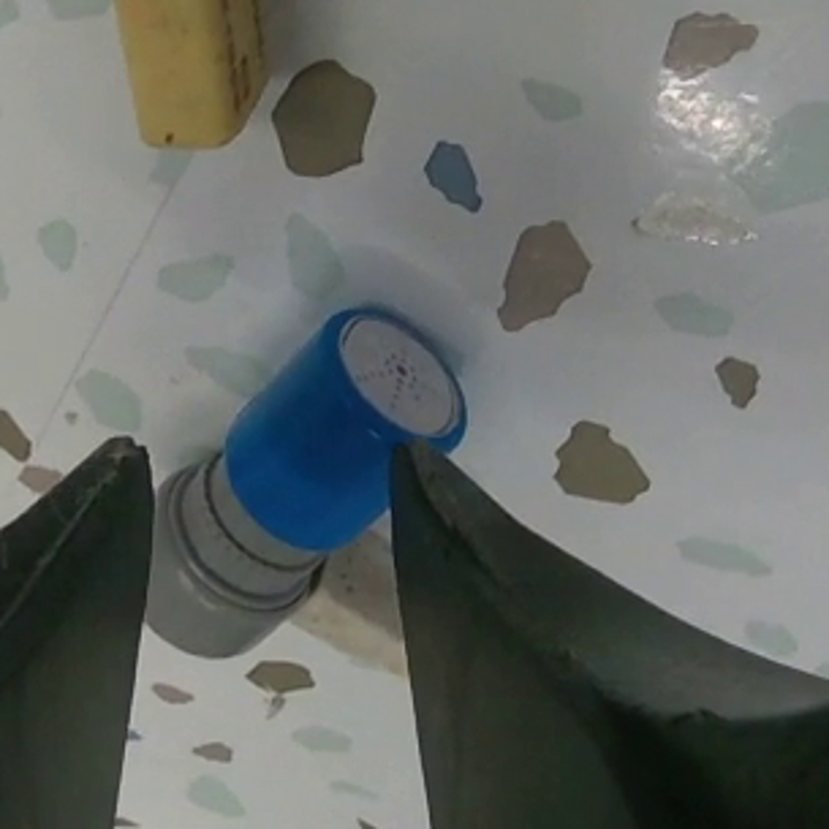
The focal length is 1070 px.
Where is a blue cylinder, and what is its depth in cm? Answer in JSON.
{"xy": [368, 390], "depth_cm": 15.6}
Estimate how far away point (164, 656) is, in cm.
24.8
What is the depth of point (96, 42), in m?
0.155
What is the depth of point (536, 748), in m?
0.065
